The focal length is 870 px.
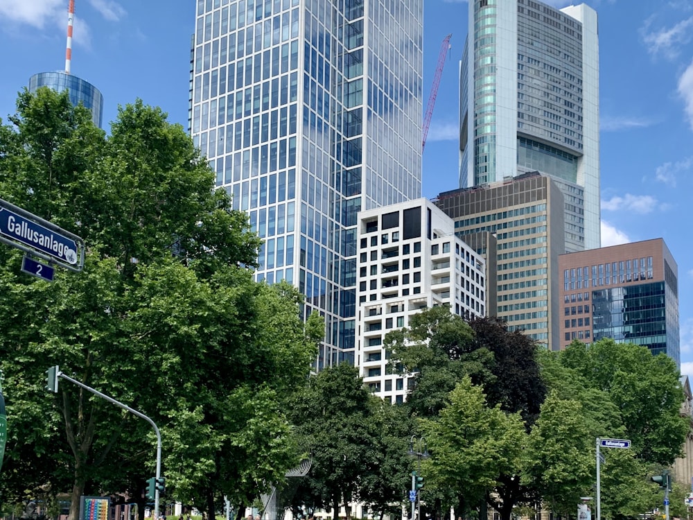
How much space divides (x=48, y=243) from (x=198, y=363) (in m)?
27.4

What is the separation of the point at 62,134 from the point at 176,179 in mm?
5471

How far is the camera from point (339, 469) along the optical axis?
6050cm

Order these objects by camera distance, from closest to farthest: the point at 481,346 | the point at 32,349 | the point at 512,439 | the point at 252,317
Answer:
the point at 32,349
the point at 252,317
the point at 512,439
the point at 481,346

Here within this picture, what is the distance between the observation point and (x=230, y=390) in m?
40.2

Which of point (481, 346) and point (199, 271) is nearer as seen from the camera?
point (199, 271)

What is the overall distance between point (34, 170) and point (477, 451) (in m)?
33.8

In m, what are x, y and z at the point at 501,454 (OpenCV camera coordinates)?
(10.52, 13.20, 58.91)

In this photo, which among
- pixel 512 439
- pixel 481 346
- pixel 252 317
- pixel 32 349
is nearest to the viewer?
pixel 32 349

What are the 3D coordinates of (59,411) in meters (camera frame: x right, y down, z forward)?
(-12.39, 6.53, 37.41)

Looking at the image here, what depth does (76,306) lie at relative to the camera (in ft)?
114

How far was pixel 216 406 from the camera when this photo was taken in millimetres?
37438

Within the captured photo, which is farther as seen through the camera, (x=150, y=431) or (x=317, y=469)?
(x=317, y=469)

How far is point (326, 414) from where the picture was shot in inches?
2500

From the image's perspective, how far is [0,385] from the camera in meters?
14.2

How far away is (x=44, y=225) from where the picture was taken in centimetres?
1132

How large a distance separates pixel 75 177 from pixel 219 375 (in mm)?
11024

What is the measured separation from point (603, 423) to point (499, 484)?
56.9 ft

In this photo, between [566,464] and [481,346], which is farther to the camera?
[481,346]

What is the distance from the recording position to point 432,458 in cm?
5944

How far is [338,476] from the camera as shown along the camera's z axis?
6069 cm

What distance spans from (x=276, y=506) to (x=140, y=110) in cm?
3714

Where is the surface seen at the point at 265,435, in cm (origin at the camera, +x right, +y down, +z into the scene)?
(-354, 763, 3769)
